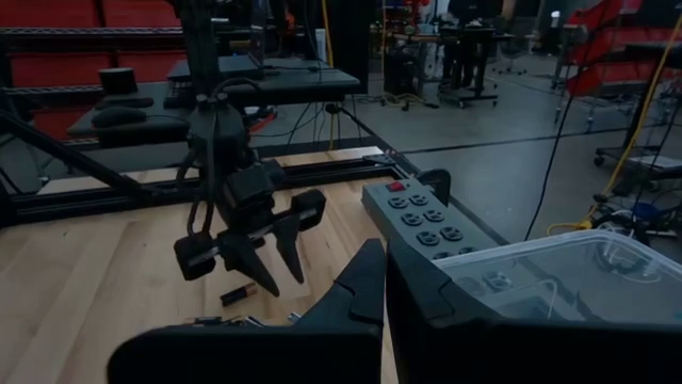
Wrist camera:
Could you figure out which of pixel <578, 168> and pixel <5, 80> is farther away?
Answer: pixel <578, 168>
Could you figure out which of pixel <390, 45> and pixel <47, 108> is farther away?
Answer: pixel <390, 45>
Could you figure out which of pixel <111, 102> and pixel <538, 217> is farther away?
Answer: pixel <538, 217>
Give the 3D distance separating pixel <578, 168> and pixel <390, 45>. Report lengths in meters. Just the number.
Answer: 2.90
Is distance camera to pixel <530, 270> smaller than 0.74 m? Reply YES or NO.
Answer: YES
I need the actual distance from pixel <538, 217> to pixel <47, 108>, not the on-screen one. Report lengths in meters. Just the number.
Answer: 3.15
